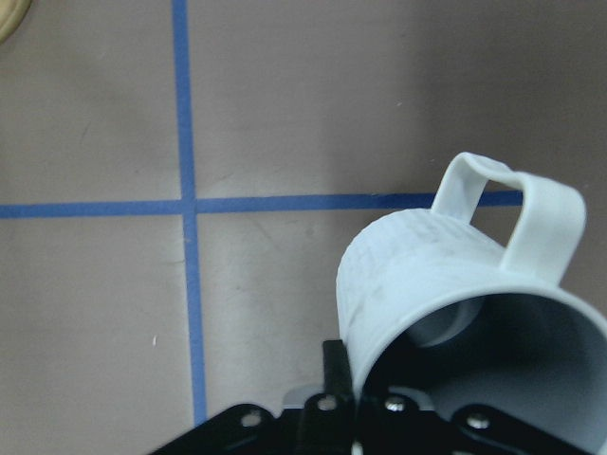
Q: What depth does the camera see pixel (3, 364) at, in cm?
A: 32.7 centimeters.
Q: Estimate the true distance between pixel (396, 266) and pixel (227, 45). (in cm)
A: Close to 19.1 centimeters.
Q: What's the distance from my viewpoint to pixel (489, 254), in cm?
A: Around 16.5 centimeters.
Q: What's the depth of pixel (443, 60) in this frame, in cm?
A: It's about 27.2 centimeters away.
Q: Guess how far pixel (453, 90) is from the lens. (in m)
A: Roughly 0.275 meters.
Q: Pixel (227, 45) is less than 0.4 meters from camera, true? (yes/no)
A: yes
